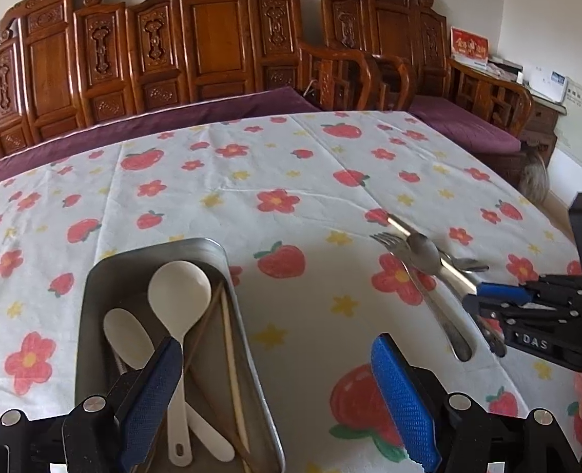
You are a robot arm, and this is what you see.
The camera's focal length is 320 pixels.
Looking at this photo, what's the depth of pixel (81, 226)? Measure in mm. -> 357 millimetres
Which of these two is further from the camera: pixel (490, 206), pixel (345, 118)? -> pixel (345, 118)
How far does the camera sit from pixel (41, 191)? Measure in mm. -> 433 millimetres
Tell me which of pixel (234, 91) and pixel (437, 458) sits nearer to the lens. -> pixel (437, 458)
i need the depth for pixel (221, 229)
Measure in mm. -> 354 millimetres
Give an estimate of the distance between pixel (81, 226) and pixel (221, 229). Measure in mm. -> 201 millimetres
